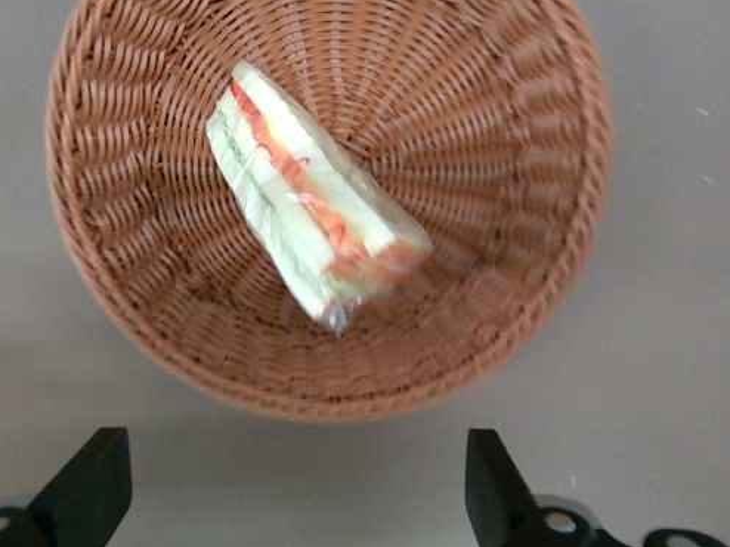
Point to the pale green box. I don't see any pale green box in this image.
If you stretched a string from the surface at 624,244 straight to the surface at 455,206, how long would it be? 12.0 centimetres.
